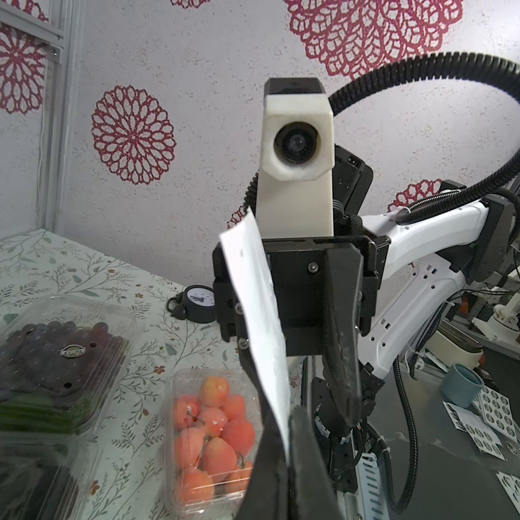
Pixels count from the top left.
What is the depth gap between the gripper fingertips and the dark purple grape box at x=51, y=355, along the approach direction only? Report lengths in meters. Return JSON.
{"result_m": 0.203}
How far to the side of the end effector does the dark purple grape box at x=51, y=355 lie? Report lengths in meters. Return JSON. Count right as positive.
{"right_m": -0.295}
